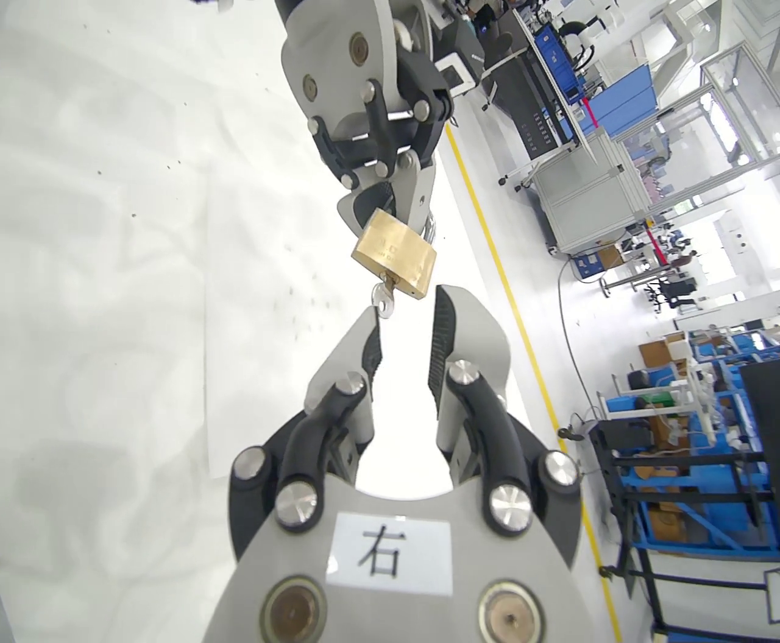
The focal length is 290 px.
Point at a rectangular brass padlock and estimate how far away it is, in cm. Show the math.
Position in the image: (388, 246)
Edge pixels: (363, 232), (431, 275)
Size in the image = sqrt((431 - 363)^2 + (275 - 232)^2) = 80 px
Physical size: about 4.1 cm
Depth = focal length * physical size / size in the image = 290 * 4.1 / 80 = 14.9 cm
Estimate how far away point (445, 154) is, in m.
2.189
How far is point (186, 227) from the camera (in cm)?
25.4
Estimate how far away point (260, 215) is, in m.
0.300
